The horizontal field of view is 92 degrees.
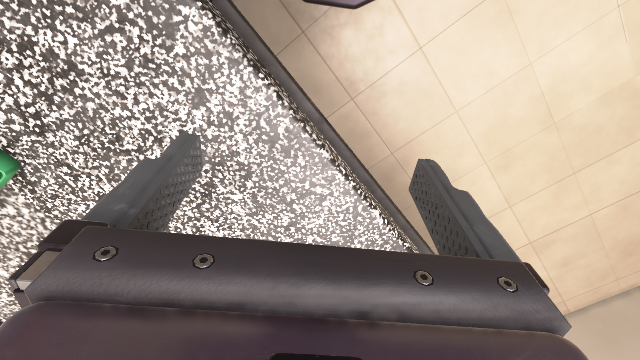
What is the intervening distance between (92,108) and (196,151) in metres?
0.356

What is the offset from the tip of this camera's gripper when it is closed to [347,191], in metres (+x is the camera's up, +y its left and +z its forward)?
(-0.026, -0.047, 0.313)

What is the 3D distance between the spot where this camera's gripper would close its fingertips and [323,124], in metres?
0.318

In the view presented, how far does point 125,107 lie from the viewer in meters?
0.403

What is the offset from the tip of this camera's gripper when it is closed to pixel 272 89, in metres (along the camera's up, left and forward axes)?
(0.107, 0.056, 0.235)

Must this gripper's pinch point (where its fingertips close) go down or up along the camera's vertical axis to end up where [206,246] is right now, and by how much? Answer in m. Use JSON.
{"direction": "down", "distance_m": 0.024}

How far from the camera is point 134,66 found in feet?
1.237

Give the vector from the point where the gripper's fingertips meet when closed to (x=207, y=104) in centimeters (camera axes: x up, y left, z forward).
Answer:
(8.9, 14.1, 23.9)

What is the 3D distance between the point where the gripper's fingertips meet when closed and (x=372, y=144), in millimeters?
1181

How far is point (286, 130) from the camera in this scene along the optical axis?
42.3cm

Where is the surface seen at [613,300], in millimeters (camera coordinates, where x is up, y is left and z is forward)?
(-713, -1736, 1840)

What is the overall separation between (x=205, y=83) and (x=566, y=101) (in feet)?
4.640

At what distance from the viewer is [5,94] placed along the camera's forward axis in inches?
15.42

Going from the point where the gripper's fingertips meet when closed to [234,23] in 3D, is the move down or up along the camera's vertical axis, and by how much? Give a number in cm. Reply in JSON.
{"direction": "up", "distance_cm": 19.2}

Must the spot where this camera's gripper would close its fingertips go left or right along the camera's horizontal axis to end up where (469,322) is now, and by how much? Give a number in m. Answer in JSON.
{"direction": "right", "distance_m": 0.036}

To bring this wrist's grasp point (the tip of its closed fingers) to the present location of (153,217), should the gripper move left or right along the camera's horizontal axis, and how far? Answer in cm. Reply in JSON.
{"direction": "left", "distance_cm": 5.4}

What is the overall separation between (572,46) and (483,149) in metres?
0.462

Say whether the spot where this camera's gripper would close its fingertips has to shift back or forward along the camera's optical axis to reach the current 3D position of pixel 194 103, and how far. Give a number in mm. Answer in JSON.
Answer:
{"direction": "forward", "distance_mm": 238}

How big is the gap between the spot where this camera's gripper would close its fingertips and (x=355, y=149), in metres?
1.178

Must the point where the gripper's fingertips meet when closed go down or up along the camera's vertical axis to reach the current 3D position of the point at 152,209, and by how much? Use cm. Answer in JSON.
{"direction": "down", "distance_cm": 1.9}
